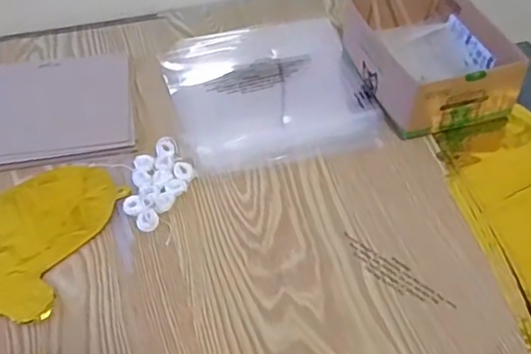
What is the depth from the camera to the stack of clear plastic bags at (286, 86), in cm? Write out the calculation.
Edges: (179, 141), (376, 106)
Real span across the view: about 22.9 cm
Apparent span = sqrt((376 - 179)^2 + (141 - 106)^2) = 200 px
Focal length: about 590 px
Distance = focal length * real span / apparent span = 590 * 22.9 / 200 = 67.6 cm
